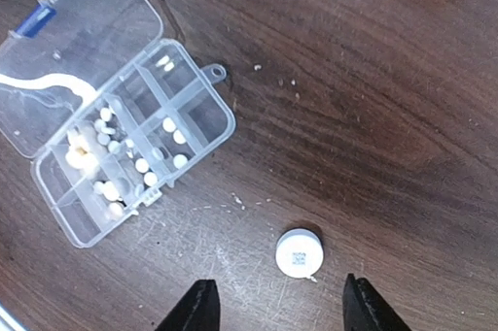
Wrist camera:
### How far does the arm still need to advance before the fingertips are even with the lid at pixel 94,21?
Approx. 13.8cm.

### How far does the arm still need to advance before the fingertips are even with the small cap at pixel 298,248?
Approx. 6.2cm.

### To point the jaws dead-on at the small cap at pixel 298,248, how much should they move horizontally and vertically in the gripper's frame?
The in-plane displacement from the gripper axis to the small cap at pixel 298,248 amounts to 1.0cm to the right and 4.3cm down.

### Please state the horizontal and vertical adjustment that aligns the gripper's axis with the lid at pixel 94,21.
In the gripper's frame, pointing the fingers straight at the lid at pixel 94,21 calls for a shift of 12.3cm to the left and 7.0cm up.

